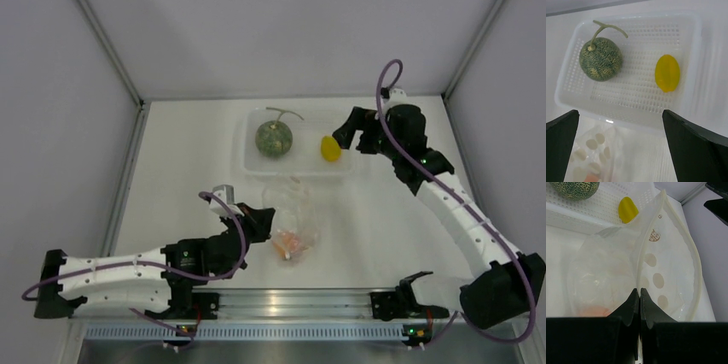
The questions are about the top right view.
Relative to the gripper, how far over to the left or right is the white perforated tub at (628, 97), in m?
0.016 m right
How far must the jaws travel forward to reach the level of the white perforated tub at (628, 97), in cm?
18.5 cm
